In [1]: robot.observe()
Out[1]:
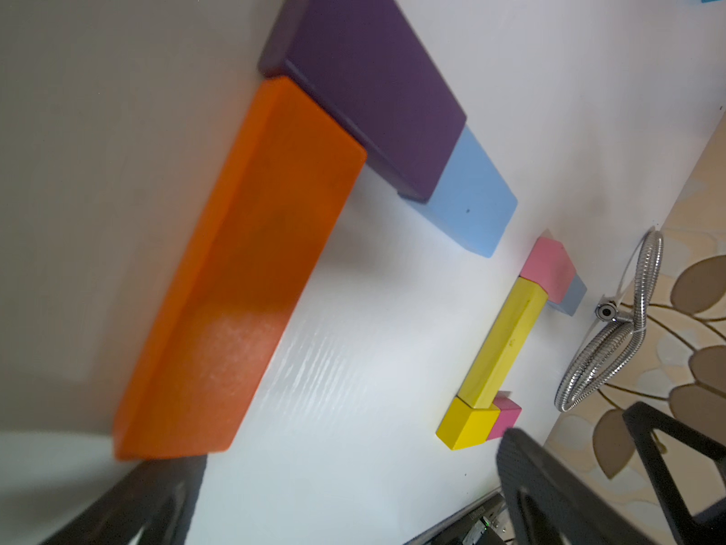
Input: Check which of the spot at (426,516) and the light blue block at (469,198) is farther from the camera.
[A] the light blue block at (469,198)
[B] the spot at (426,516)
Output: B
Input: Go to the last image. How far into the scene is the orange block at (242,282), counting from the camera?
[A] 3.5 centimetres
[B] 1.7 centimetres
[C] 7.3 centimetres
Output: C
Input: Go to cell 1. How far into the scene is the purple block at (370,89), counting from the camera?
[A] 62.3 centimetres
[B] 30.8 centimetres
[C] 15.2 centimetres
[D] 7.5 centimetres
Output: D
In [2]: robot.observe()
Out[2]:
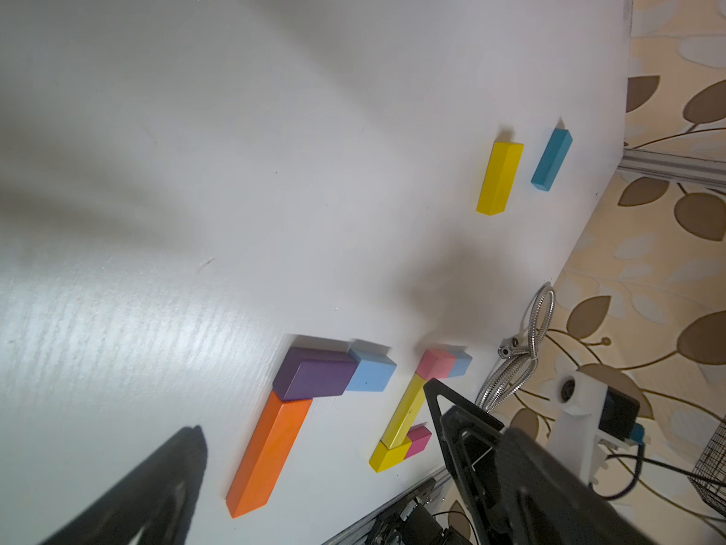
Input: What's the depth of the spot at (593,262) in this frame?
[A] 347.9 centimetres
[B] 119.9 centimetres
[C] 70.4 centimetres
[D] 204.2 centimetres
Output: C
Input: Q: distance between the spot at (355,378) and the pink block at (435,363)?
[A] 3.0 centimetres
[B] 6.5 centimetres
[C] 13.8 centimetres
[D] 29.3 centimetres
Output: C
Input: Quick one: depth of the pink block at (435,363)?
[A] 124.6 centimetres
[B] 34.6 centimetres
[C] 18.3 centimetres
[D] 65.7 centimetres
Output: B
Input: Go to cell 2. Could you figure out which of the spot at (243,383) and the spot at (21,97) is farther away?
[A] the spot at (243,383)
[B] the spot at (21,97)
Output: A
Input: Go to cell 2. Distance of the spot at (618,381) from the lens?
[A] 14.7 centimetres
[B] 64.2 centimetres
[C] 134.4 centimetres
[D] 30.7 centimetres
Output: B
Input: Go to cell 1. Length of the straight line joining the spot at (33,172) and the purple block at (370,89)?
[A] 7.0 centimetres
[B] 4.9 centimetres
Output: A
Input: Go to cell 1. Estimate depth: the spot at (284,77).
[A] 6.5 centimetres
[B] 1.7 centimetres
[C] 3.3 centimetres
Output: A
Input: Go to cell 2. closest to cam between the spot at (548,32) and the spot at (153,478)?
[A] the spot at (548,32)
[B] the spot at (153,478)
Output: B
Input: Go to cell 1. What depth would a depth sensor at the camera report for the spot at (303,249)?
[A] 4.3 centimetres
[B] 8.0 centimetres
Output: B
